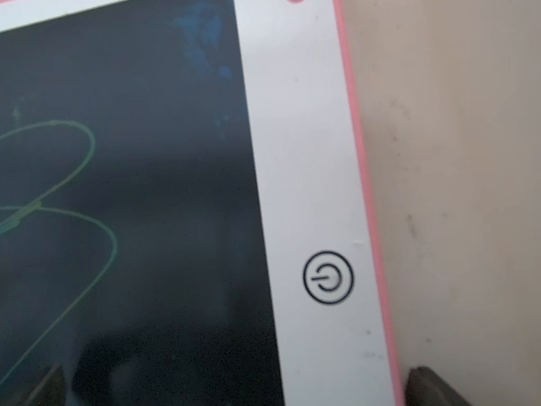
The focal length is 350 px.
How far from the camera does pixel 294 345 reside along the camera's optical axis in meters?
0.09

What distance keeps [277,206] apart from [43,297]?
73 millimetres

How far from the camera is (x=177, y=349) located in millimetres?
95

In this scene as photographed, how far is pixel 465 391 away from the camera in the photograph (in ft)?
0.33

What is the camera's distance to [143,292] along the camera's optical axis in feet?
0.32

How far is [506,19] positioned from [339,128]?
5.6 cm

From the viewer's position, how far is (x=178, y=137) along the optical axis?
0.10m

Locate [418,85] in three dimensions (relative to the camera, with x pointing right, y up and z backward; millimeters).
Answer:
(41, 31, -103)

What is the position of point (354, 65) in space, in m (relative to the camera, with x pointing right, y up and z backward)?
(0.024, 0.038, -0.104)

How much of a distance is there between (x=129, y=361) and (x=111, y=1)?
0.10 metres

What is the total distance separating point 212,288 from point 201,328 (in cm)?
1.0

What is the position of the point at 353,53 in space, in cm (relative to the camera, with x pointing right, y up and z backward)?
(2.4, 4.1, -10.4)

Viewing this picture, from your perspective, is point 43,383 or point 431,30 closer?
point 43,383

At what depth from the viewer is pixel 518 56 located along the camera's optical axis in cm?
10.2

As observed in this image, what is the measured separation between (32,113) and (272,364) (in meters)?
0.10

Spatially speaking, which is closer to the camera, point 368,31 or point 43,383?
point 43,383

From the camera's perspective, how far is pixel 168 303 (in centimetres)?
9.5

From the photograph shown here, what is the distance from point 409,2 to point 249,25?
0.05 metres

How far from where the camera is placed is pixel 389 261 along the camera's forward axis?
0.10 meters

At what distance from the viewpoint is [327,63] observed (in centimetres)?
9.4
